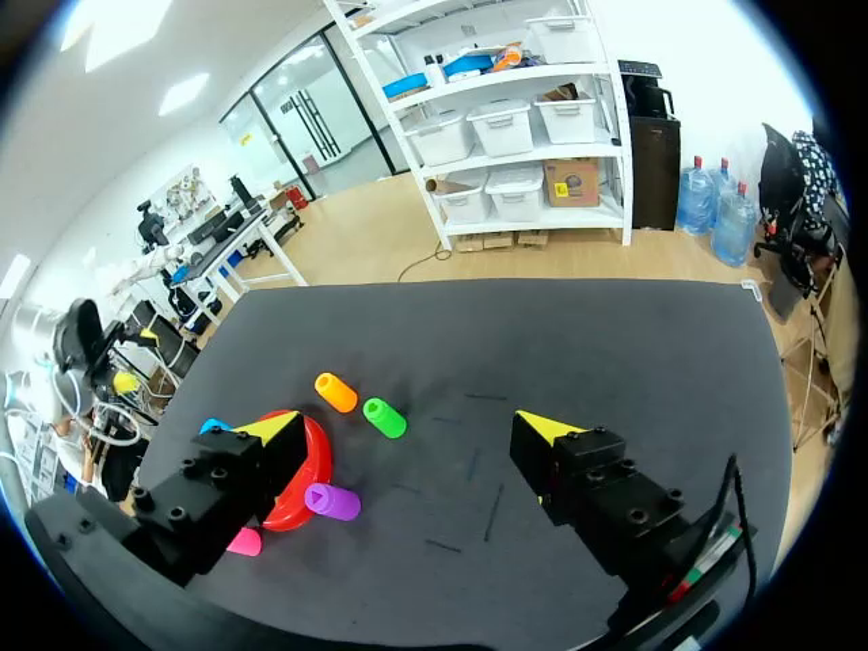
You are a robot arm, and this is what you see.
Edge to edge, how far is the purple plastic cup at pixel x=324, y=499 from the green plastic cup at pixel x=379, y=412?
approx. 73 millimeters
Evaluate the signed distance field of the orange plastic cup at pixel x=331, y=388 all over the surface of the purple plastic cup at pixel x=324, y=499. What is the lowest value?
approx. 106 millimeters
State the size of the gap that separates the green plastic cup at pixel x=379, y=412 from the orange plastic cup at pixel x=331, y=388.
approx. 60 millimeters
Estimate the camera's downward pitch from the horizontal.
approx. 45°
